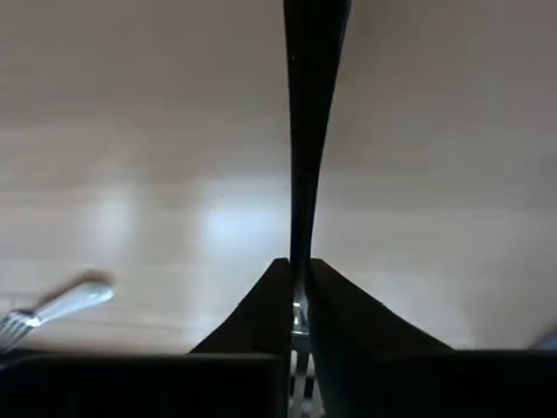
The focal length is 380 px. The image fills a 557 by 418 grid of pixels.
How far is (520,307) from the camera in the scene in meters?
0.183

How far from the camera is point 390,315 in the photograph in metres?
0.071

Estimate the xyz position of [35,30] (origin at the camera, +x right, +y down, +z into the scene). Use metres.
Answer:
(-0.061, -0.044, 0.091)

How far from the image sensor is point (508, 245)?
14.3cm

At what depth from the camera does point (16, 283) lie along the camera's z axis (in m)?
0.233

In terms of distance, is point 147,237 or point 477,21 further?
point 147,237

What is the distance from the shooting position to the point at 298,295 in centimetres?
9.2

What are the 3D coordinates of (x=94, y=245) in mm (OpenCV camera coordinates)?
(-90, 18, 179)

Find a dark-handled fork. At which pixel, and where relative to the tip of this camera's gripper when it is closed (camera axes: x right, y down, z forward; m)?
(310, 128), offset (0.002, -0.039, -0.018)

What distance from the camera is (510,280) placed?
0.164 meters

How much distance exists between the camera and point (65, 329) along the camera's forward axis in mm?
304

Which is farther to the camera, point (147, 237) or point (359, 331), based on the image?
point (147, 237)

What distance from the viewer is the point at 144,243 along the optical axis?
172mm

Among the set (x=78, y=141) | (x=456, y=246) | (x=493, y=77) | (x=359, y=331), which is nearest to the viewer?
(x=359, y=331)

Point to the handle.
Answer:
[299, 246]

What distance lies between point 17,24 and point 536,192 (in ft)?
0.501

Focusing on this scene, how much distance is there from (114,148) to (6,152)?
0.043 metres

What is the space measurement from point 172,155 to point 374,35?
71 millimetres

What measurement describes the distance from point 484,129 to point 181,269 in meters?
0.147
